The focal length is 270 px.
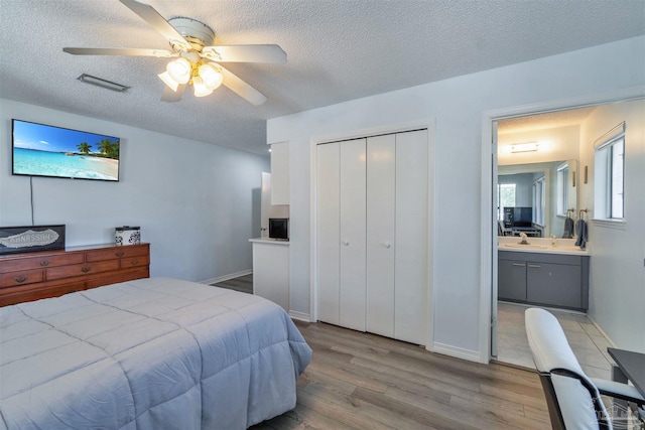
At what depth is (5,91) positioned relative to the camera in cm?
257

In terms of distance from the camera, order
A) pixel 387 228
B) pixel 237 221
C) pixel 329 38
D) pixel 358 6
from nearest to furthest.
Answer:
pixel 358 6
pixel 329 38
pixel 387 228
pixel 237 221

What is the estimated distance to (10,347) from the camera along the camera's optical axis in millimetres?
1146

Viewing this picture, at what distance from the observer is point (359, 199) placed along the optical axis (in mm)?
2883

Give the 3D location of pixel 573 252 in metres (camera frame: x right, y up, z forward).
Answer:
(3.08, -0.46, 3.25)

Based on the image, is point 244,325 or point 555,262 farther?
point 555,262

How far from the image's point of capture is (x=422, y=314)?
2.55 m

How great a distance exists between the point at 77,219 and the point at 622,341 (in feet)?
19.0

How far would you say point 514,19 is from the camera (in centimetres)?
162

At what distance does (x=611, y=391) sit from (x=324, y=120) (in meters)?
2.92

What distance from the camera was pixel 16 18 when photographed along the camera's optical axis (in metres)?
1.59

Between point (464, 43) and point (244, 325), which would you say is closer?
point (244, 325)

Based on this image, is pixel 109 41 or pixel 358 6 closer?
pixel 358 6

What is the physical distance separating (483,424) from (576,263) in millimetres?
2779

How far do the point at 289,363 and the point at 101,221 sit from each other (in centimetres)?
332

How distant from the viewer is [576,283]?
3275 mm

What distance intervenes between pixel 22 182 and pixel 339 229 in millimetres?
3465

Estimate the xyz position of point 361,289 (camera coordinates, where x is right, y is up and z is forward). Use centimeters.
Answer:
(42, -81, 288)

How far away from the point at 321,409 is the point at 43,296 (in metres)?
2.92

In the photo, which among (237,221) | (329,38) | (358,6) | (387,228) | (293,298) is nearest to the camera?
(358,6)

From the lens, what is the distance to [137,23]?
64.5 inches

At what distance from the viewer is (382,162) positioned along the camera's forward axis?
2.74 metres

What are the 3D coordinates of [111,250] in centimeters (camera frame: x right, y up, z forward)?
(-249, -42, 312)
